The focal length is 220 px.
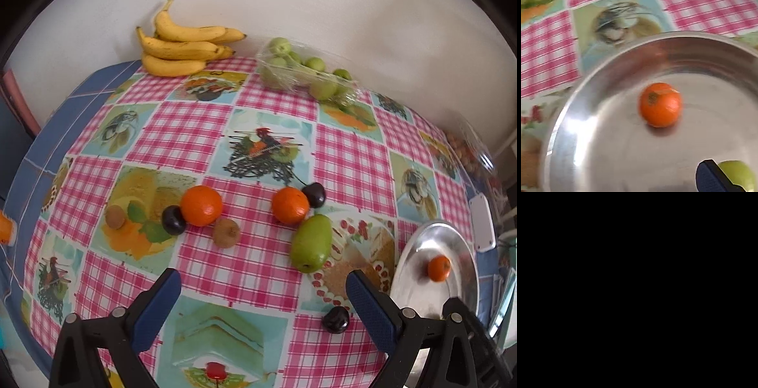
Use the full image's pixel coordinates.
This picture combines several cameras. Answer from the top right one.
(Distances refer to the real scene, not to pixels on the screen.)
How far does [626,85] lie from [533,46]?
14.9 centimetres

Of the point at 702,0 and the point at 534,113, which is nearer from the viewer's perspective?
the point at 534,113

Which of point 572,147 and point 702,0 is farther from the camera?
point 702,0

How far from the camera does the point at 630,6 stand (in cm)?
26.7

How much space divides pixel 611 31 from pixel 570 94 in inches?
4.18

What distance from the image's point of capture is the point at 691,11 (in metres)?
0.250

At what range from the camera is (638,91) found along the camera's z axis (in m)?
0.210

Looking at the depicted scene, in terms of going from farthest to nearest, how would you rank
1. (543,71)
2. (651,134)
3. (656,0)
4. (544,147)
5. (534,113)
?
(656,0) → (543,71) → (534,113) → (651,134) → (544,147)

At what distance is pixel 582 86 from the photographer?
0.616 ft

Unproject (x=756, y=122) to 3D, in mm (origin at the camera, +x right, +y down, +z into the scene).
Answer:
(108, 23, 180)

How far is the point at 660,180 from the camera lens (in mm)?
174

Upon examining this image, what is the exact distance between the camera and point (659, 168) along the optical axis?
179 millimetres

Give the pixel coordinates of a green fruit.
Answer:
(740, 175)

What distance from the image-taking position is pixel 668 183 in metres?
0.172

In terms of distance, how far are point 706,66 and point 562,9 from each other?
21.1 cm

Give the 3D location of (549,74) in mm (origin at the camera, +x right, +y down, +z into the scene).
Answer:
(-104, -26, 240)

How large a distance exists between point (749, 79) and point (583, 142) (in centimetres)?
16.3

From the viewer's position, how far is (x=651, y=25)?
24.9 centimetres
